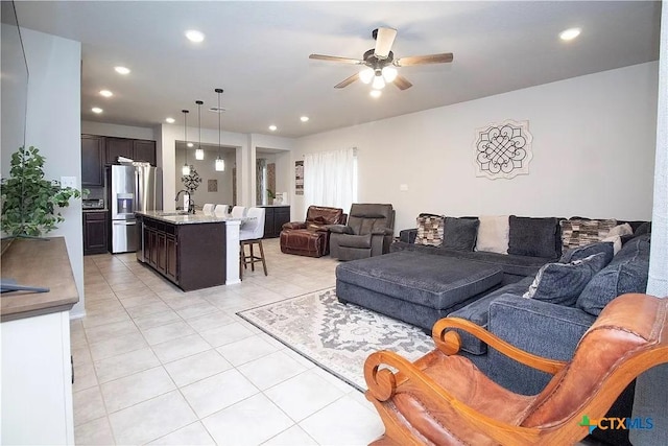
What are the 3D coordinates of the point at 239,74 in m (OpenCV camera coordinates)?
(-1.11, -1.75, 3.80)

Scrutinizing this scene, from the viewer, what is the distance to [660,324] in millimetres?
830

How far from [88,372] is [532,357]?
104 inches

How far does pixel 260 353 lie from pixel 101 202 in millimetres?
5632

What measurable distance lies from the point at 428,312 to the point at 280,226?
606 cm

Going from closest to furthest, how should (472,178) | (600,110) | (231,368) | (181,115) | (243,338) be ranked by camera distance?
(231,368) → (243,338) → (600,110) → (472,178) → (181,115)

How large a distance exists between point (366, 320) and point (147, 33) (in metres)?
3.25

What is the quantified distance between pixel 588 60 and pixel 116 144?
7487mm

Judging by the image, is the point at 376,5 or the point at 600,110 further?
the point at 600,110

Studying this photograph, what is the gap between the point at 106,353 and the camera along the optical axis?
2.39 meters

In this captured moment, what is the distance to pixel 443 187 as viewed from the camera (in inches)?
206

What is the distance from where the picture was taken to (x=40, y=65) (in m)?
2.85

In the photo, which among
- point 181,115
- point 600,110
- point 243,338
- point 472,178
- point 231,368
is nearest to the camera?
point 231,368

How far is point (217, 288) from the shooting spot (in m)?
4.00

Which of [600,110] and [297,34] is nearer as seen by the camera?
[297,34]

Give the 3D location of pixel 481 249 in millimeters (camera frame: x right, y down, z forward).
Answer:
(1942, 343, 4230)

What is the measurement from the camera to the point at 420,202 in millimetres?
5570

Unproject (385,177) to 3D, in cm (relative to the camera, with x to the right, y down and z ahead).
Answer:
(98, -87, 611)

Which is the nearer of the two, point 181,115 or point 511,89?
point 511,89

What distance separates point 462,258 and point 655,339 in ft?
11.1

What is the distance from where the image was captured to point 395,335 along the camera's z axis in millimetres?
2732

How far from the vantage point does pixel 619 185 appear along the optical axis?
3.62m

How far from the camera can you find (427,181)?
17.8 ft
